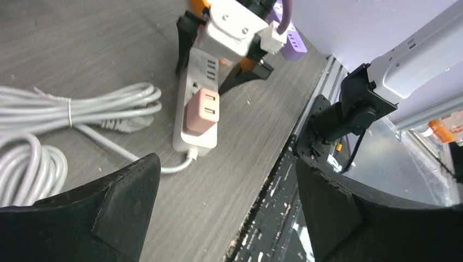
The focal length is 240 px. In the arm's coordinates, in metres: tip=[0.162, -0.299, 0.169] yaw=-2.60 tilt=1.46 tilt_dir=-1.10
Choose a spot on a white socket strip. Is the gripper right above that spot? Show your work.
White socket strip: pixel (200, 75)
Spot straight below the gripper: (161, 212)
Error right in the picture ≈ 0.014 m
Error up in the picture ≈ 0.181 m
Picture right, in the arm's axes = (cos(yaw), sin(yaw)) = (cos(-2.60), sin(-2.60)) = (-0.857, -0.516)
Picture up, in the arm's axes = (-sin(yaw), cos(yaw)) = (0.516, -0.857)
Move = error right × picture right + error up × picture up = 0.014 × (-0.857, -0.516) + 0.181 × (0.516, -0.857) = (0.081, -0.162) m
Goal = tip + move = (0.162, -0.299) + (0.081, -0.162) = (0.243, -0.461) m
Distance to move = √(0.081² + (-0.162)²) = 0.181 m
Lined up (within 0.02 m)? 0.181 ≥ 0.02, so no
